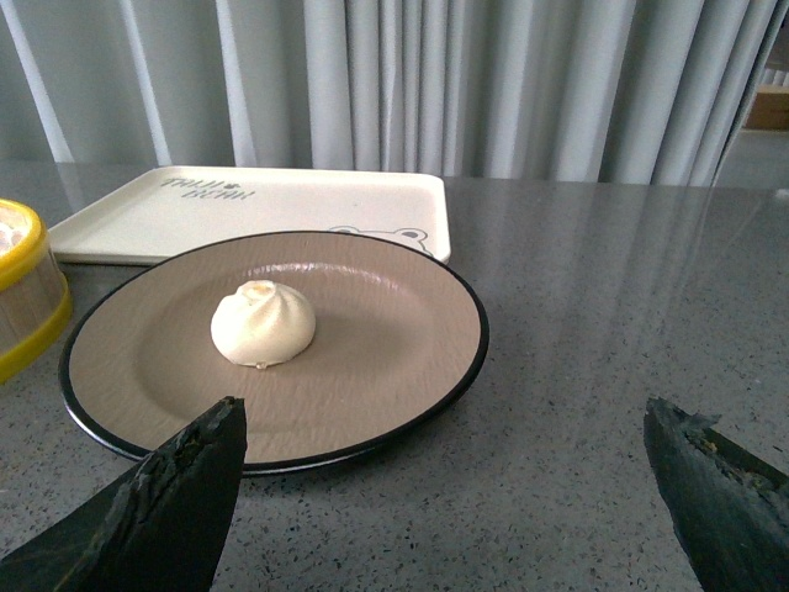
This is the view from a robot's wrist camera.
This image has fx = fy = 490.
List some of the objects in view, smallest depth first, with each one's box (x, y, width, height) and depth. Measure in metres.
- brown plate: [60, 232, 428, 243], 0.299 m
- yellow container: [0, 199, 72, 185], 0.317 m
- white tray: [49, 166, 401, 98], 0.550 m

